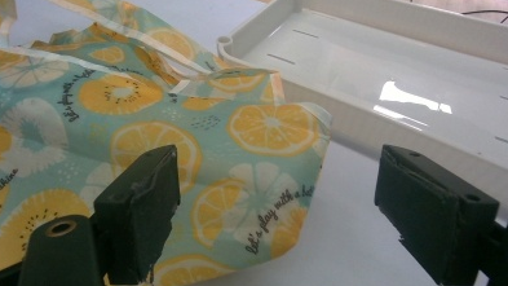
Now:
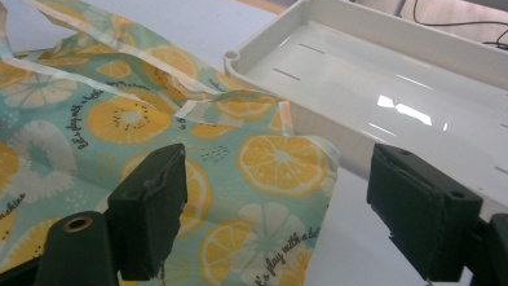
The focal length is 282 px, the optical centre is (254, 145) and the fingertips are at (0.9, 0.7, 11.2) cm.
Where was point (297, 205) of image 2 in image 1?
[289, 163]
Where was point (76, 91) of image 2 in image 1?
[68, 71]
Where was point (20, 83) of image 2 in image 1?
[13, 67]
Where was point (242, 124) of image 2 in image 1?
[234, 97]
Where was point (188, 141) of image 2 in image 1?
[178, 112]
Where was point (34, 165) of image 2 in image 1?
[26, 142]
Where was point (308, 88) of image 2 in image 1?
[303, 71]
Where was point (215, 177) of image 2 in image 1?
[205, 142]
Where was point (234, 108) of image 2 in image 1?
[226, 82]
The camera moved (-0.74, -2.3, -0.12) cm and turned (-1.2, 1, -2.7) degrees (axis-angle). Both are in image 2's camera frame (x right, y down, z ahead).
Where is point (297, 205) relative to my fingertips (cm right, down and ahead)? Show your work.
In image 1: (289, 163)
Lens distortion: small
Corrected for the turn = (289, 163) rotated by (1.2, -1, 2.7) degrees = (283, 159)
Disparity in y = 159 - 205 = -46 px
Pixels from centre = 159 - 145 = 14 px
Depth = (focal length · move down - pixels from centre · move ahead) / disparity = (282 · (-2.3) - 14 · (-0.12)) / (-46) = (-648.6 - (-1.68)) / (-46) = -646.92 / (-46) = 14.1 cm
Right of the camera = (x - centre x) · depth / focal length = (297 - 254) · 14.1 / 282 = 2.1 cm
Down from the camera = (y - centre y) · depth / focal length = (205 - 145) · 14.1 / 282 = 3.0 cm
From the fingertips = (right, down, depth) - fingertips = (2.1, 3.0, 14.1) - (0.9, 0.7, 11.2) = (1.2, 2.3, 2.9) cm
Between the fingers? no
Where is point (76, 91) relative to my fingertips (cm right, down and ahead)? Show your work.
In image 1: (68, 71)
Lens distortion: small
Corrected for the turn = (68, 71) rotated by (1.2, -1, 2.7) degrees = (64, 55)
Disparity in y = 55 - 91 = -36 px
Pixels from centre = 55 - 145 = -90 px
Depth = (focal length · move down - pixels from centre · move ahead) / disparity = (282 · (-2.3) - (-90) · (-0.12)) / (-36) = (-648.6 - 10.8) / (-36) = -659.4 / (-36) = 18.3 cm
Right of the camera = (x - centre x) · depth / focal length = (76 - 254) · 18.3 / 282 = -11.6 cm
Down from the camera = (y - centre y) · depth / focal length = (91 - 145) · 18.3 / 282 = -3.5 cm
From the fingertips = (right, down, depth) - fingertips = (-11.6, -3.5, 18.3) - (0.9, 0.7, 11.2) = (-12.5, -4.2, 7.1) cm
Between the fingers? no
